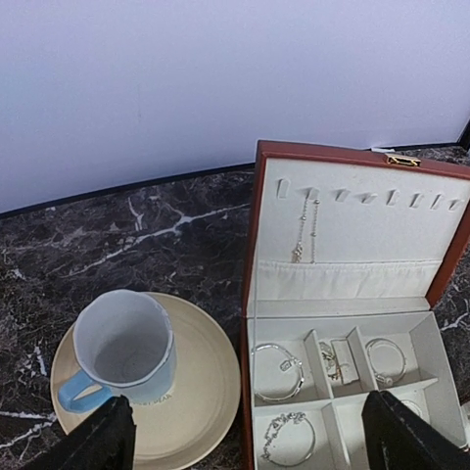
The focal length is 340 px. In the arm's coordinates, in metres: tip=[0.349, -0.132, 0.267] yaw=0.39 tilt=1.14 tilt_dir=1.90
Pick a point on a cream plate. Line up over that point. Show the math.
Cream plate: at (182, 428)
Where the gripper would land: (217, 459)
Error right in the image ≈ -0.036 m
Error up in the image ≈ 0.030 m
Image right, in the arm's axes = (cos(yaw), sin(yaw)) = (cos(0.39), sin(0.39)) = (0.925, 0.380)
Image up, in the arm's axes = (-sin(yaw), cos(yaw)) = (-0.380, 0.925)
Move = error right * image right + error up * image up = -0.036 * (0.925, 0.380) + 0.030 * (-0.380, 0.925) = (-0.045, 0.014) m
New position = tip + move = (0.349, -0.132) + (-0.045, 0.014) = (0.304, -0.118) m
Length of the move = sqrt((-0.045)^2 + 0.014^2) = 0.047 m
Lined up to begin with (within 0.02 m)? 0.047 >= 0.02, so no
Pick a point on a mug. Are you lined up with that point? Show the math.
Mug: at (123, 338)
Where the gripper would land: (217, 459)
Error right in the image ≈ -0.095 m
Error up in the image ≈ 0.103 m
Image right, in the arm's axes = (cos(yaw), sin(yaw)) = (cos(0.39), sin(0.39)) = (0.925, 0.380)
Image up, in the arm's axes = (-sin(yaw), cos(yaw)) = (-0.380, 0.925)
Move = error right * image right + error up * image up = -0.095 * (0.925, 0.380) + 0.103 * (-0.380, 0.925) = (-0.127, 0.059) m
New position = tip + move = (0.349, -0.132) + (-0.127, 0.059) = (0.222, -0.073) m
Length of the move = sqrt((-0.127)^2 + 0.059^2) = 0.140 m
Lined up (within 0.02 m)? 0.140 >= 0.02, so no
